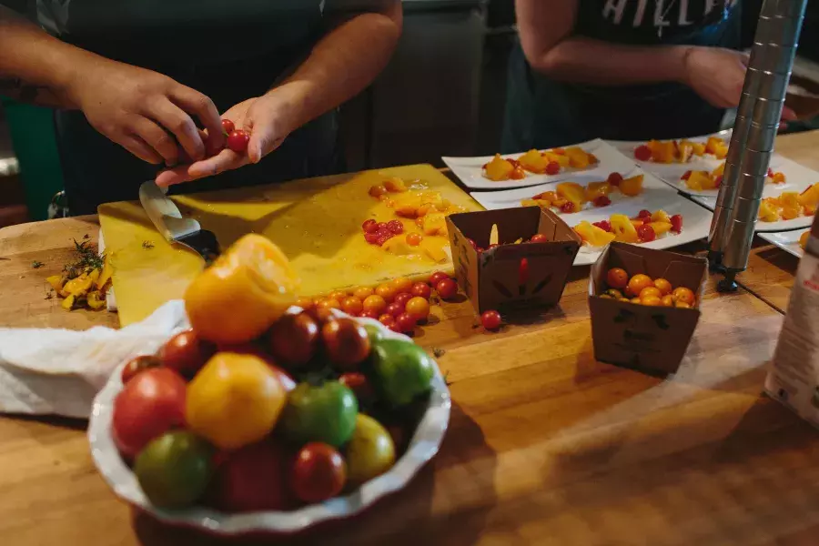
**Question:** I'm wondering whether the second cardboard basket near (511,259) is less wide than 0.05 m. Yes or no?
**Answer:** no

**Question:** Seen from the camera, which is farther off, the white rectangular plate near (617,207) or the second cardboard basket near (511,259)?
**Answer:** white rectangular plate

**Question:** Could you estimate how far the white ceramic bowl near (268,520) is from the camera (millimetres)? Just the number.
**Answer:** 793

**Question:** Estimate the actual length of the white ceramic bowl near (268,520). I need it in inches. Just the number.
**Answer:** 9.6

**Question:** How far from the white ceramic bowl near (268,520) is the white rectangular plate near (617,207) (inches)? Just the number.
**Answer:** 30.3

